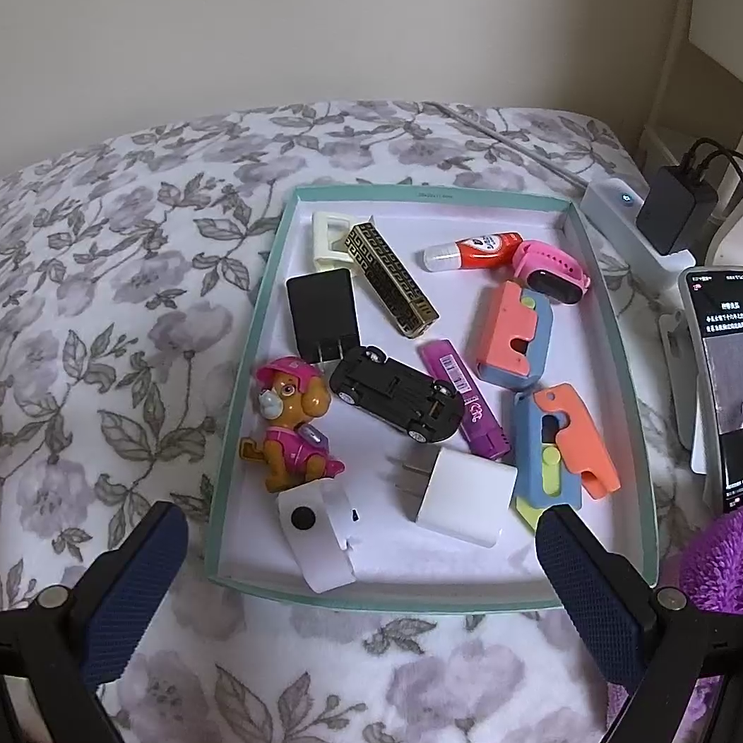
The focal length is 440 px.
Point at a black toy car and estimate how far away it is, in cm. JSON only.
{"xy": [422, 406], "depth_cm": 22.9}
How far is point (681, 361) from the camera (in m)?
0.253
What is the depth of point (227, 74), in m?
0.441
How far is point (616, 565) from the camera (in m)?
0.074
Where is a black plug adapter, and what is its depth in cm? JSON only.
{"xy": [677, 205], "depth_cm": 23.5}
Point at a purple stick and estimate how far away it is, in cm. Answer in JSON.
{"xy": [485, 438], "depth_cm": 23.0}
